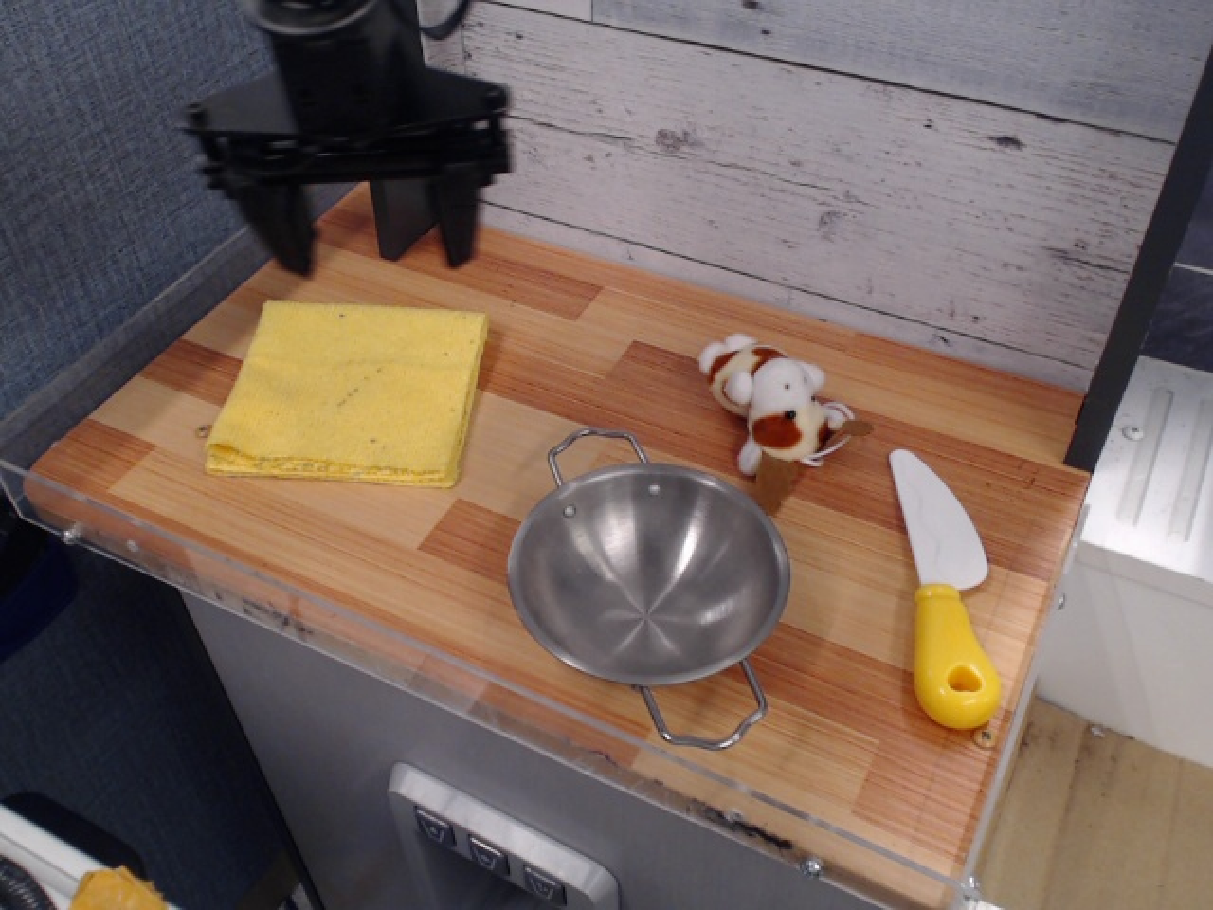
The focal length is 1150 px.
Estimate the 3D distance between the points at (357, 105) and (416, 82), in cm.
2.8
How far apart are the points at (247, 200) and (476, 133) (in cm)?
7.9
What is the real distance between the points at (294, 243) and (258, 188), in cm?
2.9
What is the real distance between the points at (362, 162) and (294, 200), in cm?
3.8
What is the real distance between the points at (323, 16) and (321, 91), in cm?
3.0
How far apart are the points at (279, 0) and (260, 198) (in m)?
0.075
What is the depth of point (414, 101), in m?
0.368
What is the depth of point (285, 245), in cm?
40.1
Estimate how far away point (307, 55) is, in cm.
33.6
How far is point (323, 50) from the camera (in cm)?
33.4
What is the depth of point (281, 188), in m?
0.380
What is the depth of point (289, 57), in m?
0.336
